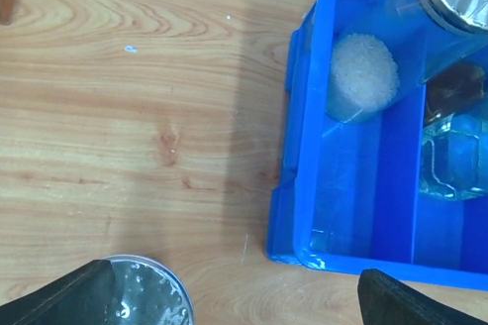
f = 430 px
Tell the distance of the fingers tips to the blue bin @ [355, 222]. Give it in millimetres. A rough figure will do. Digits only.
218
